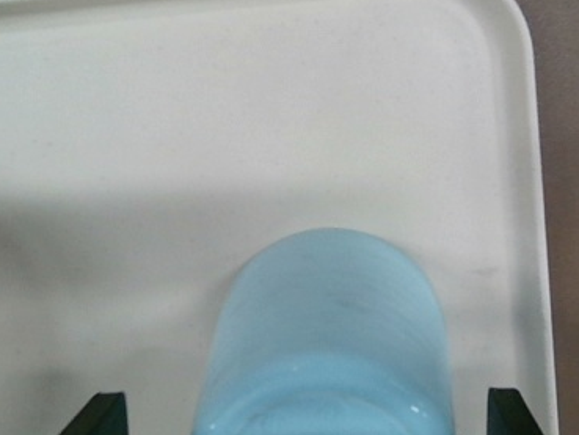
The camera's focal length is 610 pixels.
Between the surface at (159,274) and the surface at (366,32), what's the distance (millimetres)? Answer in a sentence.
The direct distance between the surface at (159,274) and the surface at (366,32) works out to 103 mm.

distance camera the light blue cup at pixel (320,393)
Report lengths in millimetres. Answer in a sentence.
Measured from the camera, the light blue cup at pixel (320,393) is 121 mm away.

Tell me the distance from the viewpoint to the surface at (490,82). Report lengths in millimetres. Answer in a sentence.
By my estimate, the surface at (490,82) is 186 mm from the camera.

Which of the surface at (325,344) or the surface at (27,115) is the shorter distance from the camera? Answer in a sentence.
In the depth comparison of the surface at (325,344) and the surface at (27,115), the closer one is the surface at (325,344).

What's the range from the camera to the surface at (185,350) (millimetres)? Answer in a sentence.
Measured from the camera, the surface at (185,350) is 209 mm away.

Measure how far the surface at (490,82) and the surface at (27,115) are from each other. Report lengths in millimetres. Answer in a sentence.
The surface at (490,82) and the surface at (27,115) are 147 mm apart.

The surface at (185,350) to the light blue cup at pixel (320,393), how far (millimetres)? Answer in a sentence.
Measured point to point, the surface at (185,350) and the light blue cup at pixel (320,393) are 97 mm apart.

What is the true 3D distance from the surface at (447,118) to the surface at (325,344) (millimetres)? Answer in a sentence.
As the crow flies, the surface at (447,118) to the surface at (325,344) is 94 mm.

